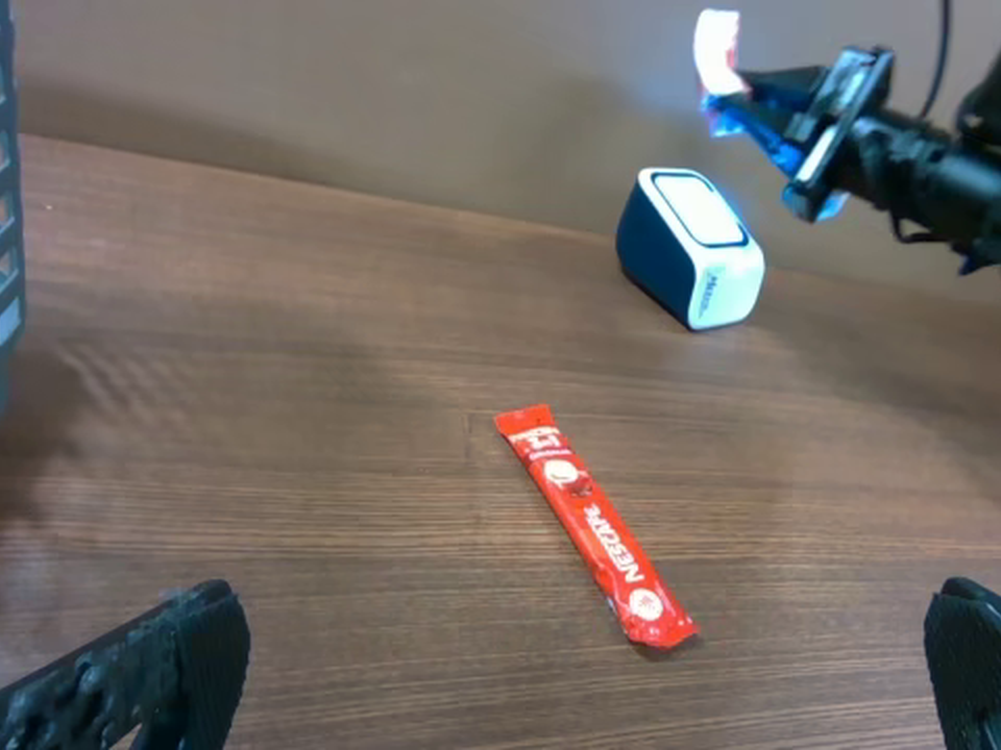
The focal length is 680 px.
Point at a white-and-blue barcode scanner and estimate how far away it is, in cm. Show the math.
Position in the image: (691, 246)
Edges: (628, 196), (756, 302)
Span in pixels = sqrt((756 - 628)^2 + (302 - 196)^2) = 166 px
Real span ≈ 13.8 cm
Distance = focal length * real span / span in pixels = 680 * 13.8 / 166 = 56.5 cm
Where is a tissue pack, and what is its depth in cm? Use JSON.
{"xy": [718, 48], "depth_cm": 46.7}
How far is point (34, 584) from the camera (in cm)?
23.7
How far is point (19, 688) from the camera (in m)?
0.065
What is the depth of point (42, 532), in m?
0.253
